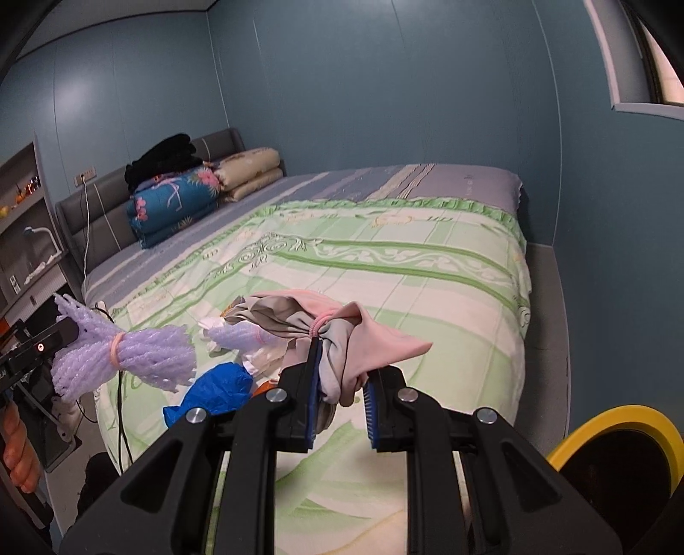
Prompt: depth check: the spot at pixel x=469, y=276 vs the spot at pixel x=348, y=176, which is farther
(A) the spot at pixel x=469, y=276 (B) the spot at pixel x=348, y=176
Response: (B) the spot at pixel x=348, y=176

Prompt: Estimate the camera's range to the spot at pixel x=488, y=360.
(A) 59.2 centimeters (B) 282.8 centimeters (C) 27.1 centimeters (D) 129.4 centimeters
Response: (C) 27.1 centimeters

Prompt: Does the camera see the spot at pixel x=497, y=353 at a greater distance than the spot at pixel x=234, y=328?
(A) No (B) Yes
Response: (A) No

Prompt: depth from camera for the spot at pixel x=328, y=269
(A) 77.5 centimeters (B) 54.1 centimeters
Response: (B) 54.1 centimeters

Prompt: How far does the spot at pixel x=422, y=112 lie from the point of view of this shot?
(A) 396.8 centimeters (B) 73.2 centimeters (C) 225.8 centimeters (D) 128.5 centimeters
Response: (D) 128.5 centimeters

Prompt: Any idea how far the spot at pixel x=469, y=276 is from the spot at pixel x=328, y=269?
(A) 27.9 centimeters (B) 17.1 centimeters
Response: (A) 27.9 centimeters

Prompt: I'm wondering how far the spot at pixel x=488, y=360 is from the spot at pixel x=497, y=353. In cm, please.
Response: 2.2 centimeters.

